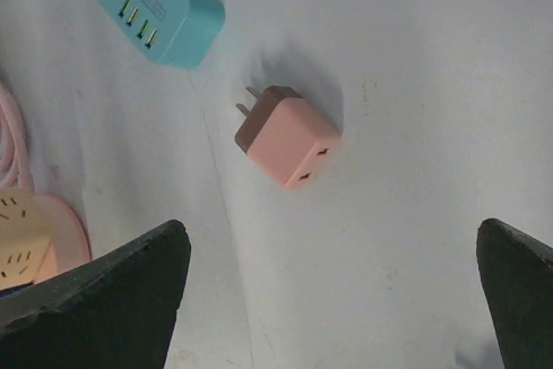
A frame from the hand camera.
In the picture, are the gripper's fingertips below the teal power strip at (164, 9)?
Yes.
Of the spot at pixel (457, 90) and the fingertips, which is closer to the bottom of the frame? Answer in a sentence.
The fingertips are closer to the bottom edge than the spot at pixel (457, 90).
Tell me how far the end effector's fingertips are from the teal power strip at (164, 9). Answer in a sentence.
The distance from the fingertips to the teal power strip at (164, 9) is 8.0 inches.
